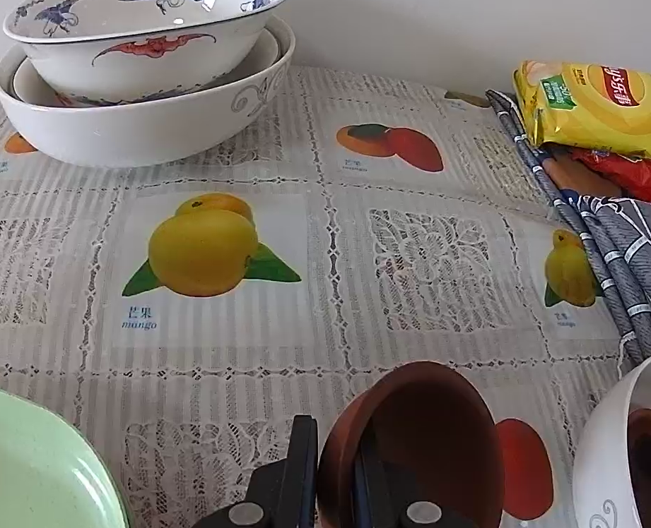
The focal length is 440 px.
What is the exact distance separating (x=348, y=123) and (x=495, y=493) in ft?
0.93

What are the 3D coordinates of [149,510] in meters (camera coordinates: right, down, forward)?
(-0.071, 0.095, 0.142)

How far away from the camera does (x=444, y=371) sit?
0.400 ft

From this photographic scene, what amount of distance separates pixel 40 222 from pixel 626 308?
1.257 ft

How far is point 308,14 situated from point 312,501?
391mm

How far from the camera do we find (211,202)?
235mm

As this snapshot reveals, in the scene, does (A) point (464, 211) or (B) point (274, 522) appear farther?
(A) point (464, 211)

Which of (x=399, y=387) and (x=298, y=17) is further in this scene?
(x=298, y=17)

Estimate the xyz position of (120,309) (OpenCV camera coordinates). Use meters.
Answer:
(-0.098, 0.020, 0.192)

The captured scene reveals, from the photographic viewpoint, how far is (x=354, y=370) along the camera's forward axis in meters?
0.20

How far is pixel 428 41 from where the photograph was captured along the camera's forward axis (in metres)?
0.39

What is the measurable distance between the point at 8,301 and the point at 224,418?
130 mm

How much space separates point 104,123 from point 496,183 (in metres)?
0.28

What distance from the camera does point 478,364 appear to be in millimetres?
216

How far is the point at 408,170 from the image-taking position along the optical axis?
0.30m

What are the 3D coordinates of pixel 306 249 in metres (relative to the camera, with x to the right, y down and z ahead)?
(-0.010, -0.008, 0.236)

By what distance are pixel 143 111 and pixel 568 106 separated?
33.5 centimetres

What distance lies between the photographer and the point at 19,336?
0.17 meters

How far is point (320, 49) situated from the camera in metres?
0.38

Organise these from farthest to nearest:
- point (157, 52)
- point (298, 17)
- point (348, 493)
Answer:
point (298, 17)
point (157, 52)
point (348, 493)

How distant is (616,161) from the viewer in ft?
1.17

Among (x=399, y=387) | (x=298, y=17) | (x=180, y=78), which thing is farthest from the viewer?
(x=298, y=17)

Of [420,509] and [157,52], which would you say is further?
[157,52]
